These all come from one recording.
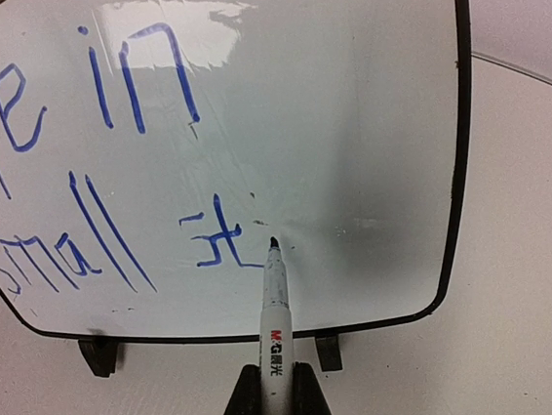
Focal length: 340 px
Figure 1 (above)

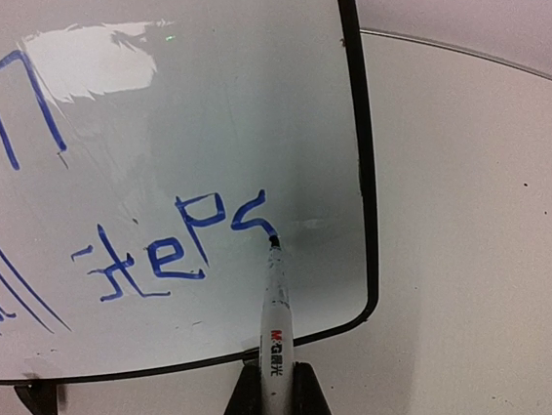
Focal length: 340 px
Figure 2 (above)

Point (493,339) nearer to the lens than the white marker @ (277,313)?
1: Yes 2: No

2

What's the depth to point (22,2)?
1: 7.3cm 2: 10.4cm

1

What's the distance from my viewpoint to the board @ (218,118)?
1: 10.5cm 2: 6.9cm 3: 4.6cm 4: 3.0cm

1

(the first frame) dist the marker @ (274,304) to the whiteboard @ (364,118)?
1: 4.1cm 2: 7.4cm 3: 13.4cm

2

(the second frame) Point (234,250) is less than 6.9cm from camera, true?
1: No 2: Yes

1

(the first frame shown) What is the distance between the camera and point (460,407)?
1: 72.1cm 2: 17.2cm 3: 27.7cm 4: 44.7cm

2

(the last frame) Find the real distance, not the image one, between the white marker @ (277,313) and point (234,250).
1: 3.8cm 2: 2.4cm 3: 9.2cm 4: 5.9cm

1

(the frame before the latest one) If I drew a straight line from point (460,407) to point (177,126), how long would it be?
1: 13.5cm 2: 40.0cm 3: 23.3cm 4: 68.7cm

3

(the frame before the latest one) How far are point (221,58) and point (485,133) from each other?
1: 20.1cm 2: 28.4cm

2

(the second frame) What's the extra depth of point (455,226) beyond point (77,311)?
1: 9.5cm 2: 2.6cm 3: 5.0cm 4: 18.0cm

1

